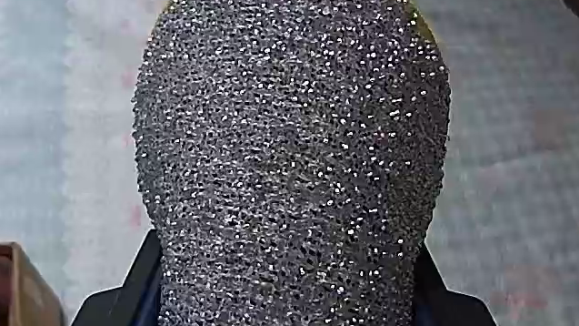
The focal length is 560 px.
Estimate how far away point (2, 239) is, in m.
0.36
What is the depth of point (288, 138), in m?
0.09
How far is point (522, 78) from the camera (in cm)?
49.3
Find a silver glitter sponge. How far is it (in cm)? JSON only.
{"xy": [294, 79], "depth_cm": 9.4}
